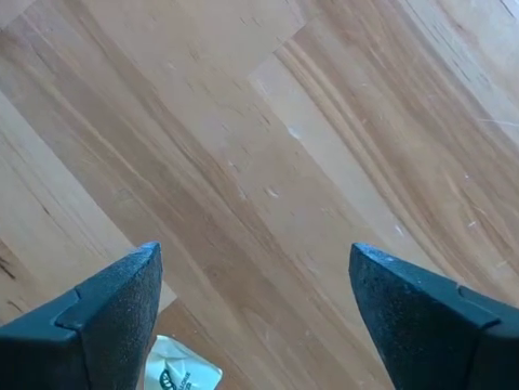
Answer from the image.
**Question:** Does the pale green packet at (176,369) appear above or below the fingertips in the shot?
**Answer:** below

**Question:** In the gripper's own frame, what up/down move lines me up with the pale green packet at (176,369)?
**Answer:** 7.2cm down

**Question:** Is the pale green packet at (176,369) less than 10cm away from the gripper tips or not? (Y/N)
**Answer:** Y

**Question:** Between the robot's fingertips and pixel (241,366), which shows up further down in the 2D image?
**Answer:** pixel (241,366)

